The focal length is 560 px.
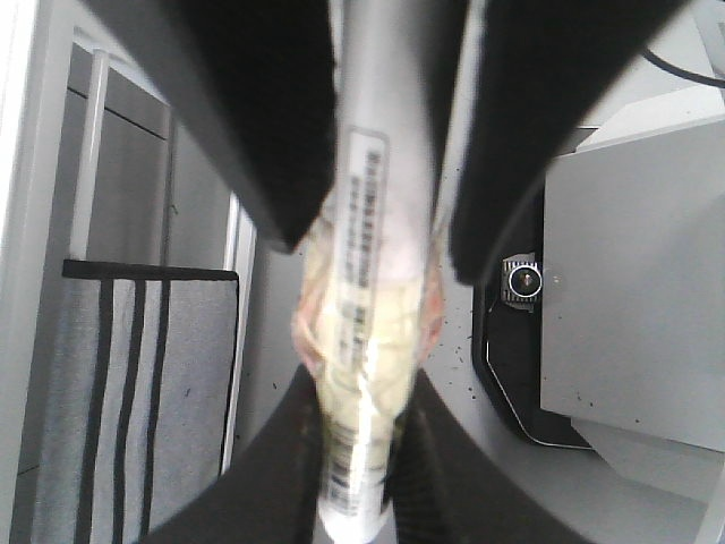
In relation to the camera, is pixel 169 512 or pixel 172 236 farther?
pixel 172 236

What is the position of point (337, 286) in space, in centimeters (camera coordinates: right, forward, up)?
(-0.4, 8.1, -0.5)

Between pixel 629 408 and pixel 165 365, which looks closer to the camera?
pixel 165 365

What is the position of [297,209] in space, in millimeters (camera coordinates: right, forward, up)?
(-10, 82, 6)

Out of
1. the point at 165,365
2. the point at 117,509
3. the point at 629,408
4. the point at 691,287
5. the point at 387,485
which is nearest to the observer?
the point at 387,485

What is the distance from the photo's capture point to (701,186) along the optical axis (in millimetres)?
524

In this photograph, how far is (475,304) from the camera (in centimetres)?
102.1

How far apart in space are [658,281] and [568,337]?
20.8 cm

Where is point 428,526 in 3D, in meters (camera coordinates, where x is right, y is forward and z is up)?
(0.009, 0.073, -0.036)

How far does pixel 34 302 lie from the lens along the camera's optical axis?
28.0 centimetres

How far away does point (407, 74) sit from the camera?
64mm

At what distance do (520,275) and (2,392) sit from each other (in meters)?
0.719

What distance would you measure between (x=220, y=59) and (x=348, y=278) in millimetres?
33

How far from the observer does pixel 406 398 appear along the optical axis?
94mm

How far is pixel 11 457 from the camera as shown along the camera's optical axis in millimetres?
289

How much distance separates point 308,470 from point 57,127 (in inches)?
10.80

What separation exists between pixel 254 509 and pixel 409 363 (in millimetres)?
32

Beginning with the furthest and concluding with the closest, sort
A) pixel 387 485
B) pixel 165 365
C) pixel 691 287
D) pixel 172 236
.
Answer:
1. pixel 172 236
2. pixel 691 287
3. pixel 165 365
4. pixel 387 485

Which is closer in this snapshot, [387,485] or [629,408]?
[387,485]

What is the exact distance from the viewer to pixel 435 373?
3.421ft

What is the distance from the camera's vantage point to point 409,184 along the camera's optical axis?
7.0cm

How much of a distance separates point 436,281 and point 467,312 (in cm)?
97.9

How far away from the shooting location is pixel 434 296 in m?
0.088
